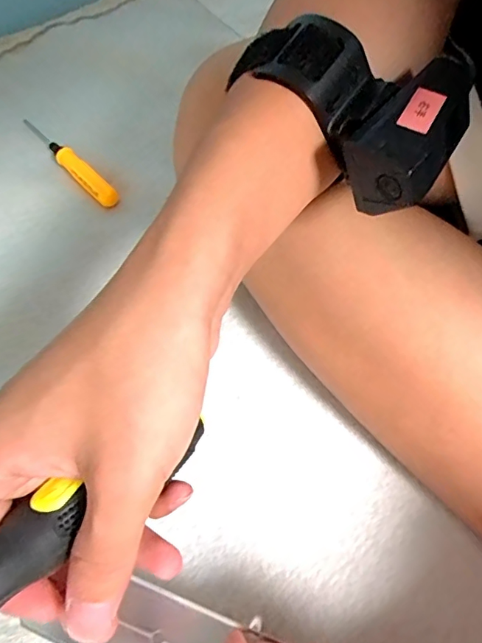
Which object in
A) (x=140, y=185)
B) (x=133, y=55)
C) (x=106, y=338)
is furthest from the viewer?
(x=133, y=55)

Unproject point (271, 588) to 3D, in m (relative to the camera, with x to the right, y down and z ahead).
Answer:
(0.016, 0.136, 0.252)

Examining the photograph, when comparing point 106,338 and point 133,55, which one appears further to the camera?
point 133,55

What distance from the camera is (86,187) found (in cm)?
38.1

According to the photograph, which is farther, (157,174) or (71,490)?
(157,174)

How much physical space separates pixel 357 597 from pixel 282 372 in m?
0.127

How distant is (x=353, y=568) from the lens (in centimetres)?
25.2

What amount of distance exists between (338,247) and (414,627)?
0.623 feet

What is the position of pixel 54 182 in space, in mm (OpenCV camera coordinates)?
(-150, -112, 391)

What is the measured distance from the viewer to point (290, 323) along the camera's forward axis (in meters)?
0.279

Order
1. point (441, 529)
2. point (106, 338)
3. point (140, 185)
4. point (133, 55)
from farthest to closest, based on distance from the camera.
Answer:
point (133, 55) > point (140, 185) > point (441, 529) > point (106, 338)

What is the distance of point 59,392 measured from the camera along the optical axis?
152 millimetres

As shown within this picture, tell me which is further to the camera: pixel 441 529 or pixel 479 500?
pixel 441 529

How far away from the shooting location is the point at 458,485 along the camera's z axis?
0.240m

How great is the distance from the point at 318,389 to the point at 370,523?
80 mm

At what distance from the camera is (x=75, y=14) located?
1.558ft

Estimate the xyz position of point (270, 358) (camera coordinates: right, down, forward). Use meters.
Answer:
(0.019, 0.023, 0.311)

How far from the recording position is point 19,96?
0.450 meters

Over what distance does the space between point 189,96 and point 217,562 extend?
0.857 ft

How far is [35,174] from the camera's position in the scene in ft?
1.333

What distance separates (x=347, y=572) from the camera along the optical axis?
0.252m

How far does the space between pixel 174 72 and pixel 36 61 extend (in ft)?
0.433
